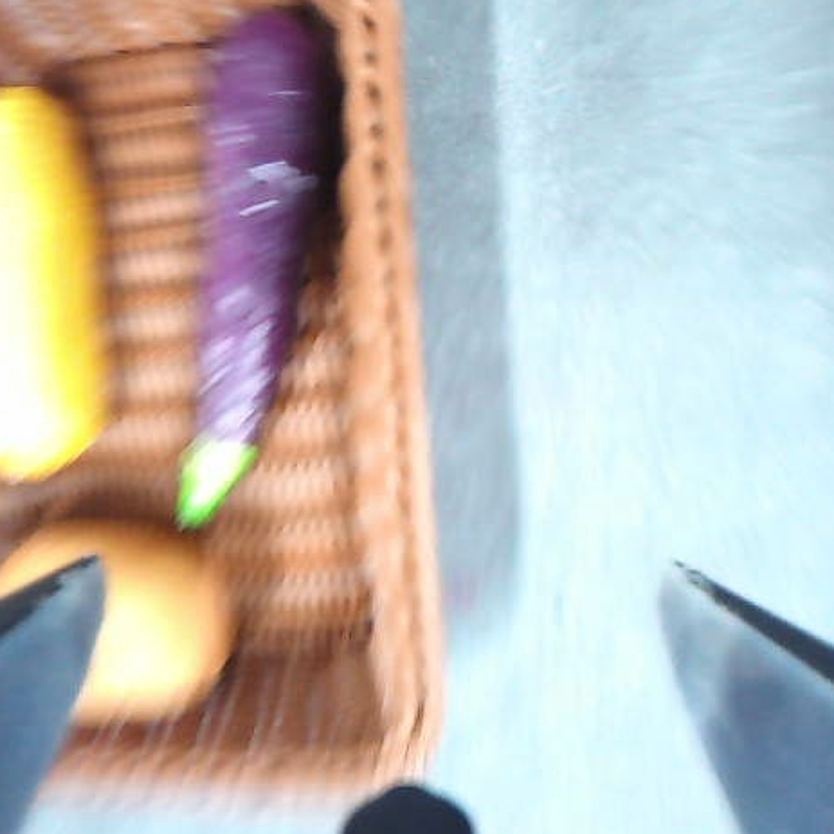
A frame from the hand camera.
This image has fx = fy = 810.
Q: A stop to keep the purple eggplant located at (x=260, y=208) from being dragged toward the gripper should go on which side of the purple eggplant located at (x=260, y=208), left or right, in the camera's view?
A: Right
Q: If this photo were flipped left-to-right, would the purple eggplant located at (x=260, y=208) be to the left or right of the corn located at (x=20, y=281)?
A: Left
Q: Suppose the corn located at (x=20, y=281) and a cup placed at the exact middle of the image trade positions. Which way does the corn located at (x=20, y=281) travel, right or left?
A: Right
